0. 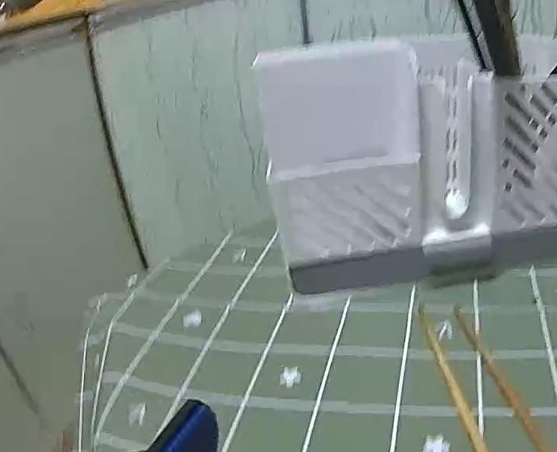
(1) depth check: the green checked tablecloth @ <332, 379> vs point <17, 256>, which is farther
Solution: Point <17, 256> is farther.
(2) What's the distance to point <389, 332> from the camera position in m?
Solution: I'd estimate 0.316 m.
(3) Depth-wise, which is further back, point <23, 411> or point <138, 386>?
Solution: It would be point <23, 411>.
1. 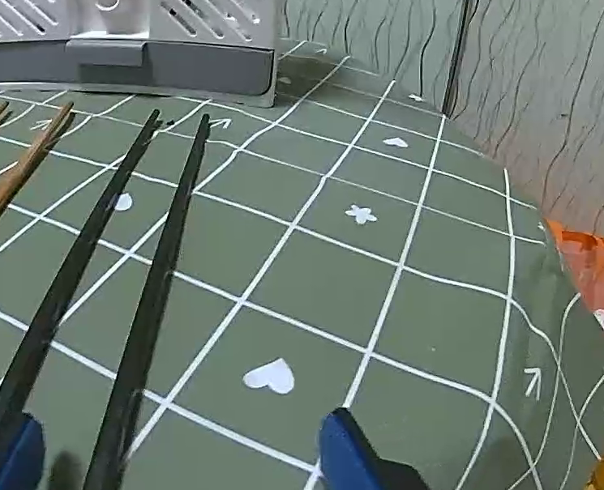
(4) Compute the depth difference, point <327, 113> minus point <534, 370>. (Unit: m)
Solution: About 0.144 m.
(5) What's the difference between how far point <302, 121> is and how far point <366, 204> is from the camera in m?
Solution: 0.070 m farther.
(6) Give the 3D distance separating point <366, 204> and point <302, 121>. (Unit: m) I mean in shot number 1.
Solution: roughly 0.096 m
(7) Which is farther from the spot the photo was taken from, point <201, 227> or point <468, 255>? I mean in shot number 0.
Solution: Point <201, 227> sits farther back.
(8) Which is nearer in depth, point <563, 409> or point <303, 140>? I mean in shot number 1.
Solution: Point <563, 409> sits closer.
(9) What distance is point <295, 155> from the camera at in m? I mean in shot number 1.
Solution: I'd estimate 0.266 m.
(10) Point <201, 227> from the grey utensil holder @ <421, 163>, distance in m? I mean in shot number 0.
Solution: Roughly 0.734 m.
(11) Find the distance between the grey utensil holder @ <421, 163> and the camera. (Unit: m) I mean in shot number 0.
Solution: It's roughly 0.311 m from the lens.
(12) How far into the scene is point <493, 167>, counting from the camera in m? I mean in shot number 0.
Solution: Depth: 0.310 m.
